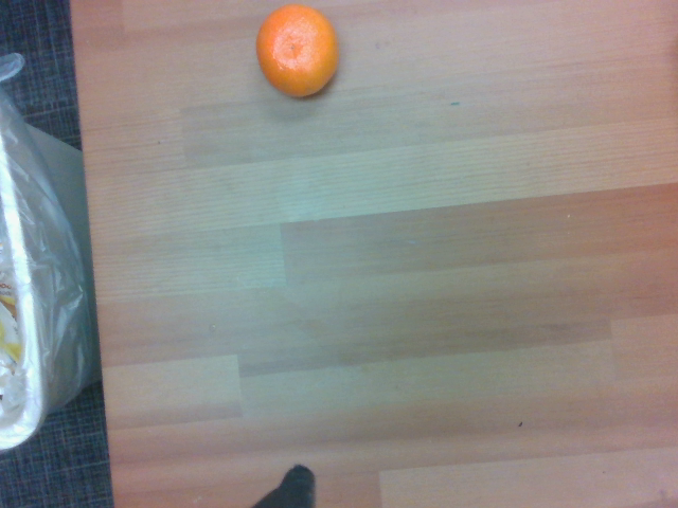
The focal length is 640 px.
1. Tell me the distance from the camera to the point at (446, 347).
43.1 centimetres
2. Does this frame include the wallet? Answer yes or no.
No
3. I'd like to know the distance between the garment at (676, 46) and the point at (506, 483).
The camera can't see the garment from here.
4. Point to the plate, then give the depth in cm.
I'd need a view that shows the plate, and this one doesn't.
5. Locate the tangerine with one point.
(299, 49)
